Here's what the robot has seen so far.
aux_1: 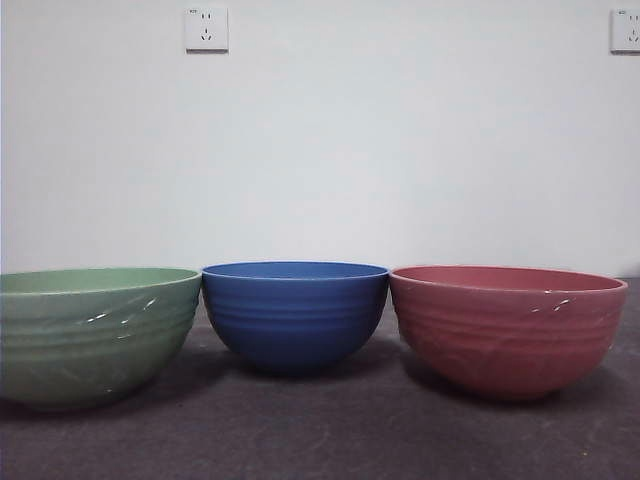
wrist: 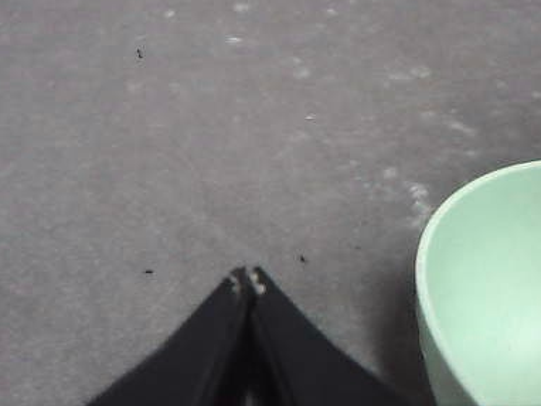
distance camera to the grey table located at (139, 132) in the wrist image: 0.412m
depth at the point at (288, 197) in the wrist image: 0.355m
